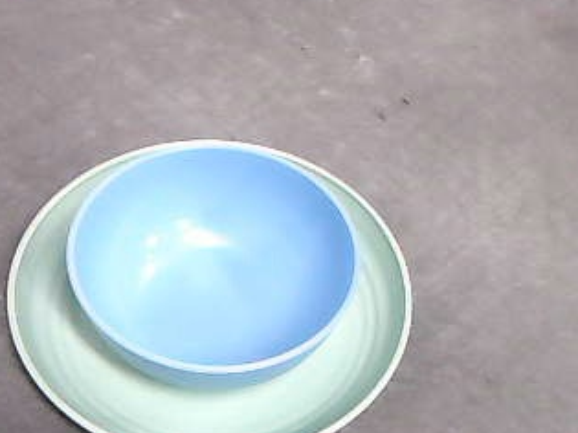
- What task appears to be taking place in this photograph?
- The task appears to be stacking or unstacking dishes.
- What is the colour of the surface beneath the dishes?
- The surface is grey.
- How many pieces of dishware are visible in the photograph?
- Two pieces.
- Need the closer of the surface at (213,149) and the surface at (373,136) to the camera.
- the surface at (213,149)
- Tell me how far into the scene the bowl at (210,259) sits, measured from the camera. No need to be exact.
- 18 inches
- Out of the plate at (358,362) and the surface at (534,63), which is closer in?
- the plate at (358,362)
